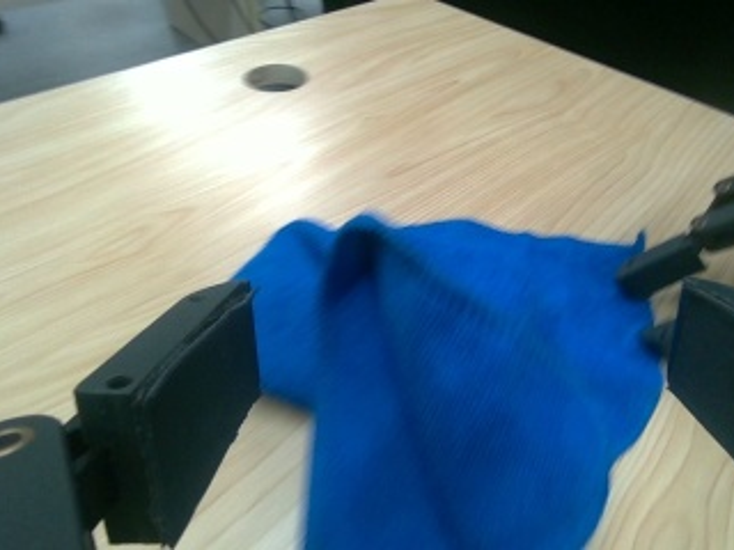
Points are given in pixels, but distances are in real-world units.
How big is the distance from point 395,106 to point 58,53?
1.785m

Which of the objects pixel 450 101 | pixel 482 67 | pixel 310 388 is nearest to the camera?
pixel 310 388

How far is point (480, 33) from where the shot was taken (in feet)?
1.613

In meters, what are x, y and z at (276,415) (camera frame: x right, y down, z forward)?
(-0.036, 0.057, 0.206)

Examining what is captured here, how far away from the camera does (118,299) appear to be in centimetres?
24.8

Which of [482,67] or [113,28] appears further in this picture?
[113,28]

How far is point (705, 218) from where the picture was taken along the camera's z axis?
0.733ft

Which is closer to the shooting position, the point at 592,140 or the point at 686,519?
the point at 686,519

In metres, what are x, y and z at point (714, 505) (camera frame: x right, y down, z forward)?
(0.133, 0.089, 0.178)

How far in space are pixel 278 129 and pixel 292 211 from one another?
0.300 ft

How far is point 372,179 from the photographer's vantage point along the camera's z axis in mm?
317

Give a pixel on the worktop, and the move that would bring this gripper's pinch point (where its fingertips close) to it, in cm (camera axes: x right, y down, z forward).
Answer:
[97, 195], offset (-17.5, -5.3, 19.0)

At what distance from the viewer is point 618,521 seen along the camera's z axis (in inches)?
6.90

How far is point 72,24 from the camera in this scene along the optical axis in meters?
1.876

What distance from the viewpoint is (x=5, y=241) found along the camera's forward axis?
0.275 metres

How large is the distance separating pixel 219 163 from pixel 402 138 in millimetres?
125

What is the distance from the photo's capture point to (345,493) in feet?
0.541

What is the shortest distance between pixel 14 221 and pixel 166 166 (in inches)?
3.33
